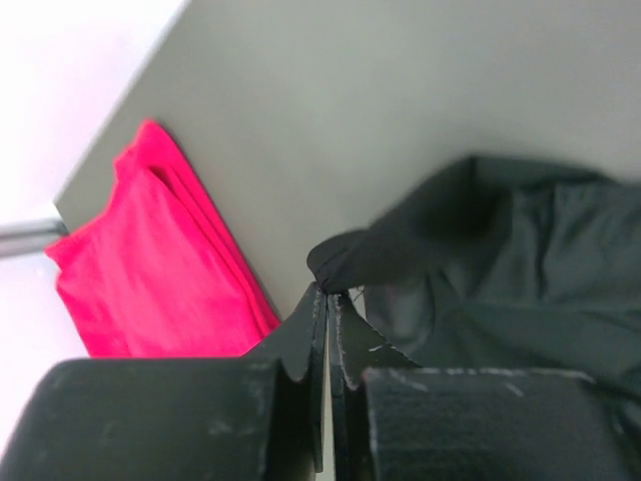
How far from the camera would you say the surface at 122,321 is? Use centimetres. 40 centimetres
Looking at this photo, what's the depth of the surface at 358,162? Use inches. 11 inches
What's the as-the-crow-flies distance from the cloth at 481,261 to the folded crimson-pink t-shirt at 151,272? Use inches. 11 inches
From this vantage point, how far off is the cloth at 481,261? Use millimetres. 226 millimetres
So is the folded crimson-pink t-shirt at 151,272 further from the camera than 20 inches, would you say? nope
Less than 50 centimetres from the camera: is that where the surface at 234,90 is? yep
